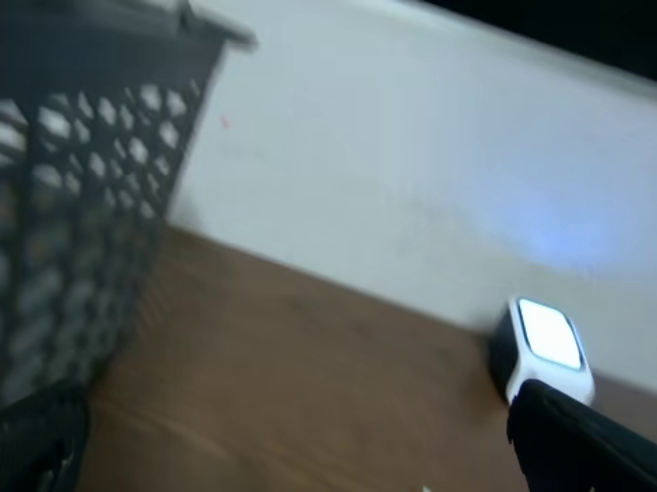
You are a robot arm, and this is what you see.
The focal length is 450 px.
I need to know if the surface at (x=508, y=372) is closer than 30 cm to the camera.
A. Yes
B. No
B
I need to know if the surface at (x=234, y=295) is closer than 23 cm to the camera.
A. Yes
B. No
B
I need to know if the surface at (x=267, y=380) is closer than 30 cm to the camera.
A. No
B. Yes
A
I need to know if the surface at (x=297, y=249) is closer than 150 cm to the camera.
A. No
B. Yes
B
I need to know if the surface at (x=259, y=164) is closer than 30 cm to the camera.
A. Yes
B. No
B
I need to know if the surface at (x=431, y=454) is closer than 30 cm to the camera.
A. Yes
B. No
B
